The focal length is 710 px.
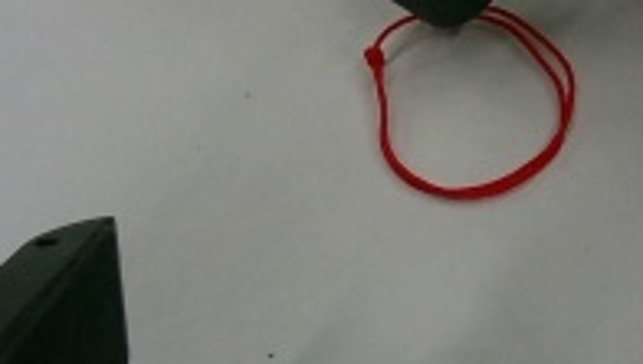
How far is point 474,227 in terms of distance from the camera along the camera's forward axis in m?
0.157

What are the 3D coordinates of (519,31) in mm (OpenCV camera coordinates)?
(53, -40, 190)

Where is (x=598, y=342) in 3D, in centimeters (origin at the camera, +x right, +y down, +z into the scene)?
(5.5, 3.2, 13.9)

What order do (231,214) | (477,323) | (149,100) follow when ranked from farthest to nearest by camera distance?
(149,100)
(231,214)
(477,323)

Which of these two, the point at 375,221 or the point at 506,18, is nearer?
the point at 375,221

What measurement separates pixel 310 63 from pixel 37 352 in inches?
5.29

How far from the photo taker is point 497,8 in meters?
0.196

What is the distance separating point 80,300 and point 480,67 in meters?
0.134

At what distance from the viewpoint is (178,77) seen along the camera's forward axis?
0.192 m

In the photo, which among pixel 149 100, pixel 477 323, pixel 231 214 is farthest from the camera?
pixel 149 100

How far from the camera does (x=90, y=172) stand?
0.575 feet

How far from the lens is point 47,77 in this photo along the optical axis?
196mm

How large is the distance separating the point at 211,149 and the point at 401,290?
60 mm

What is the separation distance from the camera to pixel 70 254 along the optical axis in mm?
78

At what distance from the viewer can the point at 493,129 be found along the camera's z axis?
0.172m

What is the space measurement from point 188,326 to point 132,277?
0.019 m

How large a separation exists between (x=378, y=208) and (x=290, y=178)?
0.074 ft

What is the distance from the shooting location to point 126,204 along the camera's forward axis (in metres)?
0.168

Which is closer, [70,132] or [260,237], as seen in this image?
[260,237]

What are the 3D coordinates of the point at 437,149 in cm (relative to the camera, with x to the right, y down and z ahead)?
(2.8, -0.8, 17.0)

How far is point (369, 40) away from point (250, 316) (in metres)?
0.084

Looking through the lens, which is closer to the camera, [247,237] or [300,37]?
[247,237]

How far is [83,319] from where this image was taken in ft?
0.253
